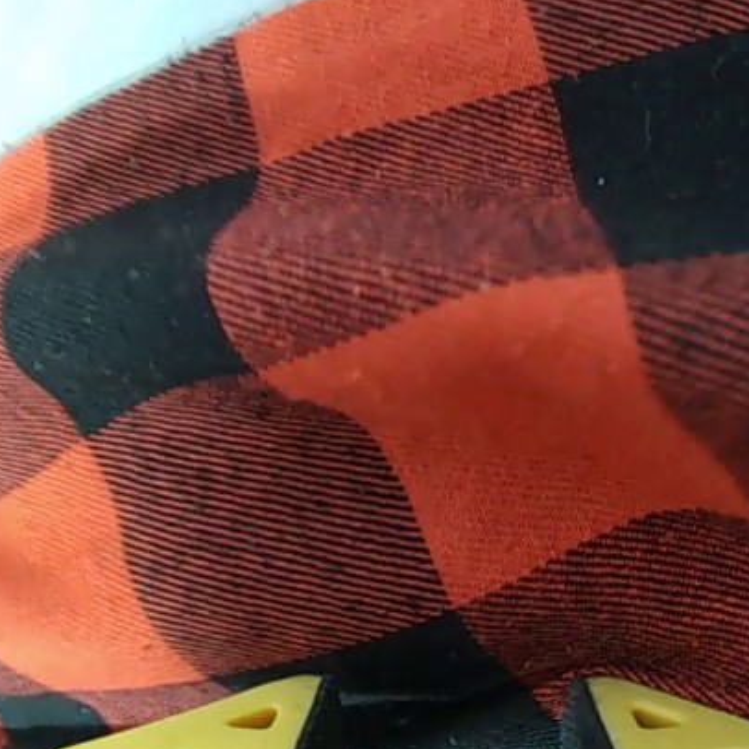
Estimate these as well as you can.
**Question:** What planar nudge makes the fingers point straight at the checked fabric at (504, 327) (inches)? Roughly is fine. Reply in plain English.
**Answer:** About 0 inches right and 2 inches up.

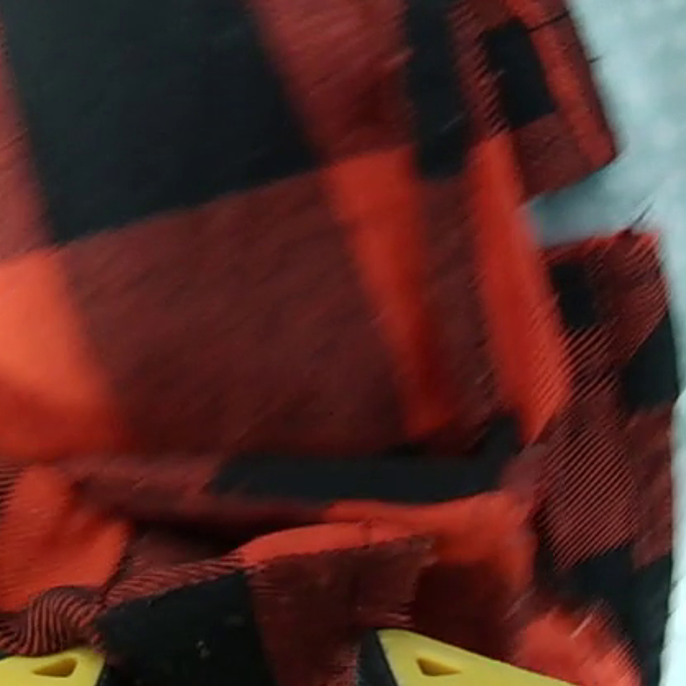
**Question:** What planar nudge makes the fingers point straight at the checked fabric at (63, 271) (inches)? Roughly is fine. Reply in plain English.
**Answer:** About 1 inch left and 2 inches up.

